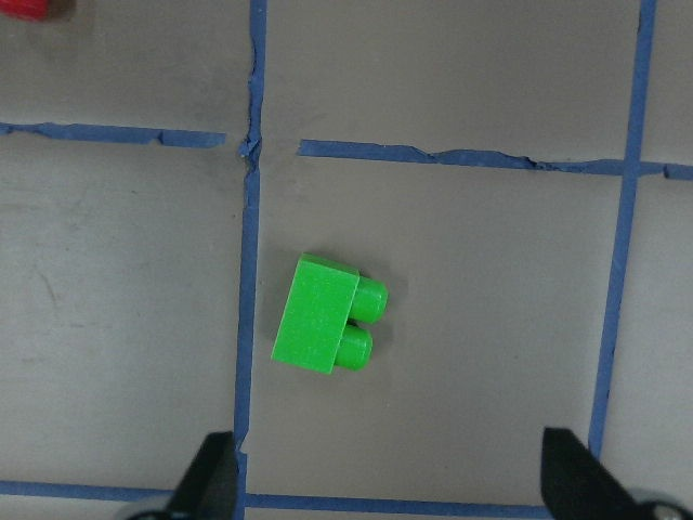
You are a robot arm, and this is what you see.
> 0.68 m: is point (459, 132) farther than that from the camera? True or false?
False.
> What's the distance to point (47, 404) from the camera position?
I'd say 0.335 m.
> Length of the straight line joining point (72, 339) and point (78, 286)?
Close to 0.036 m.
